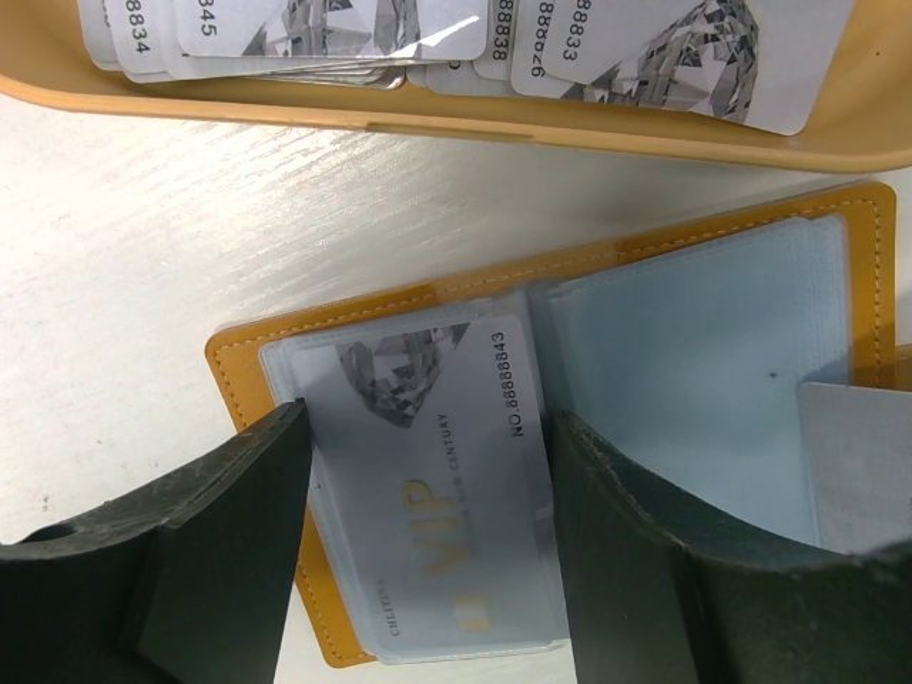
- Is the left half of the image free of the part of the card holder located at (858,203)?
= yes
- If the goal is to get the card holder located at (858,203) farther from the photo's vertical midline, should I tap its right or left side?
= left
